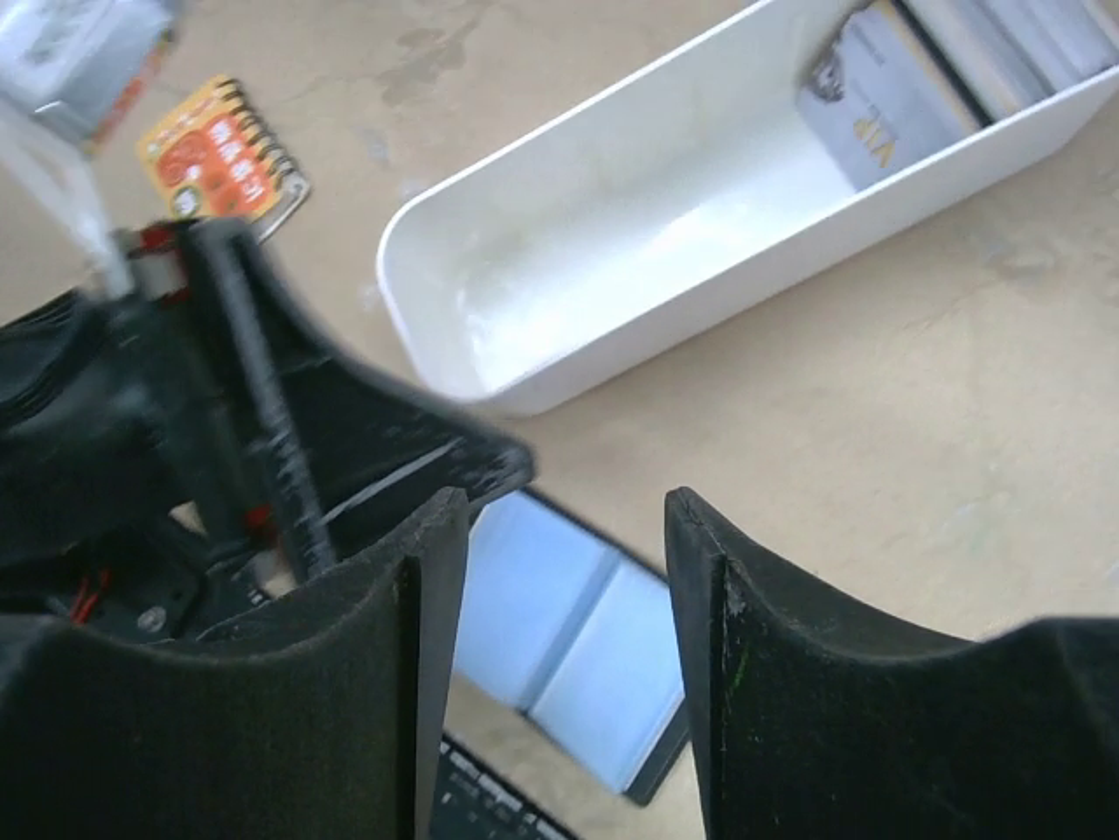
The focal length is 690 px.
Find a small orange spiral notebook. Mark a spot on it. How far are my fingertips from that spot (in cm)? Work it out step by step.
Where the fingertips would meet: at (565, 502), depth ≈ 15.0 cm
Small orange spiral notebook: at (215, 161), depth ≈ 43.1 cm
Forward = object depth - fingertip depth = 43.1 - 15.0 = 28.1 cm
Right of the fingertips ≈ -22.4 cm
Down from the fingertips ≈ -18.5 cm
Distance = √(forward² + right² + down²) = √(28.1² + (-22.4)² + (-18.5)²) = 40.4 cm
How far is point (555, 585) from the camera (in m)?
0.349
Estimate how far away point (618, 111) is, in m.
0.317
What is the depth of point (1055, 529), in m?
0.311
